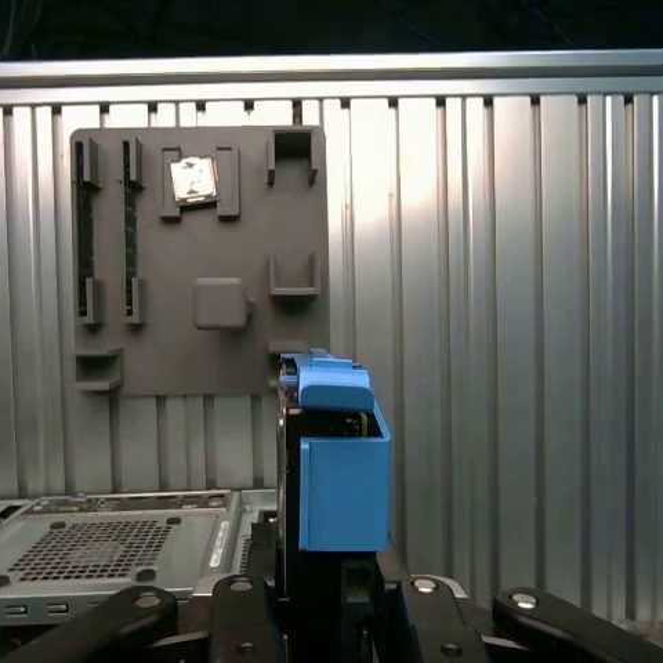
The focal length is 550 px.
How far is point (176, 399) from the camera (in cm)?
45.5
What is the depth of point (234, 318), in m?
0.309
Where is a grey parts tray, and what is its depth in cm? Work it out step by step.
Position in the image: (200, 247)
Endpoints: (198, 129), (201, 394)
Apparent size = √((201 - 198)² + (394 - 129)²) = 265 px
Actual size ≈ 21.5 cm
Distance = focal length × actual size / apparent size = 550 × 21.5 / 265 = 44.6 cm
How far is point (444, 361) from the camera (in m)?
0.458
